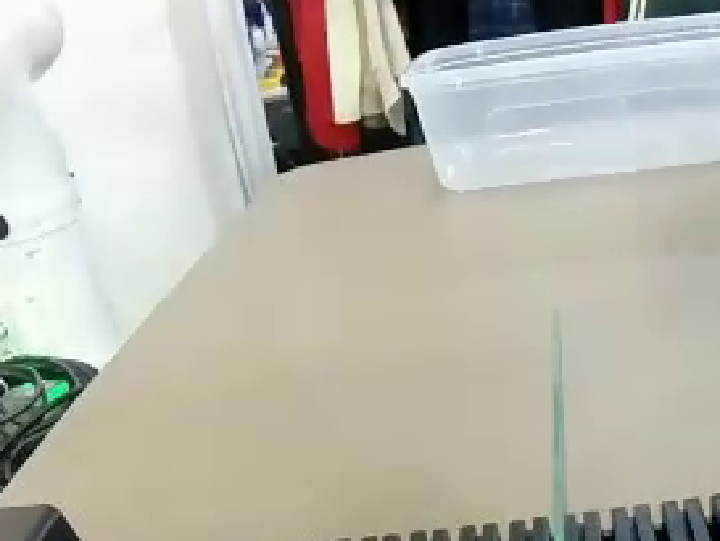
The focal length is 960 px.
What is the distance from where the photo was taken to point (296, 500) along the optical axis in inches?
14.41

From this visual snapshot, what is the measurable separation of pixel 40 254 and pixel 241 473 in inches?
22.96

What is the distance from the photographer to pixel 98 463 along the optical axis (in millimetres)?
438

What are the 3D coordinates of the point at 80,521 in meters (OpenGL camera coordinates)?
(-0.122, -0.103, -0.386)

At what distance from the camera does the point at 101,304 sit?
960 millimetres

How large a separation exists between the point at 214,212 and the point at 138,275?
0.734 ft

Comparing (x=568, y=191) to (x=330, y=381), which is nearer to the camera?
(x=330, y=381)

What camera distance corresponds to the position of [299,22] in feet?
7.01

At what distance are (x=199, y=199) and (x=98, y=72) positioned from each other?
0.35m

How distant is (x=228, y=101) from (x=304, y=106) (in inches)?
7.13

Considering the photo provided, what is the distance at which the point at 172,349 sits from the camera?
22.19 inches

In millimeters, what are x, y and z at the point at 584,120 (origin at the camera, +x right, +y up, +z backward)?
(172, 120, -726)

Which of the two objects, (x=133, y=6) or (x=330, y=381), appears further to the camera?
(x=133, y=6)

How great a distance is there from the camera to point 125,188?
2.05 metres

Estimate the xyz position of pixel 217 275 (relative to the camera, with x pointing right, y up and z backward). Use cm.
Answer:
(-10.4, -0.3, -69.2)

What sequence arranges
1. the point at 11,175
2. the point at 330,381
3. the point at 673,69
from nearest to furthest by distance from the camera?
1. the point at 330,381
2. the point at 673,69
3. the point at 11,175

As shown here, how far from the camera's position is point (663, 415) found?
0.37m

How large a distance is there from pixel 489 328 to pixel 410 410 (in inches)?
3.54

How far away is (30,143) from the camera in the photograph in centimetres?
89.3

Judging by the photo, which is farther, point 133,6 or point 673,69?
point 133,6

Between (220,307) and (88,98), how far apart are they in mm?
1511

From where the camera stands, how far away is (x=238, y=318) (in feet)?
1.94

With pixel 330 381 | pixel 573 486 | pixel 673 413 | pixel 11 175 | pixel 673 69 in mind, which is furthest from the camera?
pixel 11 175
